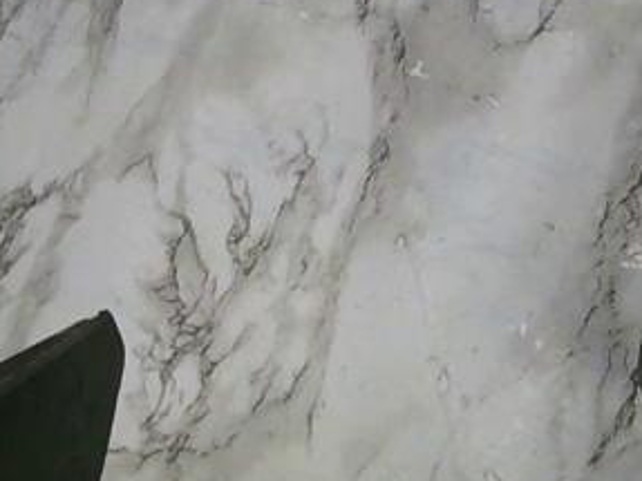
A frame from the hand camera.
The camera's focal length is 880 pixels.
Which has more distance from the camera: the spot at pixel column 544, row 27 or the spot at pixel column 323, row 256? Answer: The spot at pixel column 323, row 256
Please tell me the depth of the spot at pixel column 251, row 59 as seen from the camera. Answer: About 11.6 inches
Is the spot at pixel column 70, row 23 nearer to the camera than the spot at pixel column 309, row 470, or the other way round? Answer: The spot at pixel column 309, row 470
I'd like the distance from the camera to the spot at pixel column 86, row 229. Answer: About 13.3 inches
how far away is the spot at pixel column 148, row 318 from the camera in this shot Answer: About 12.7 inches
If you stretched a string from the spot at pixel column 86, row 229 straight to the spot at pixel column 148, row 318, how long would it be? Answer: About 1.7 inches
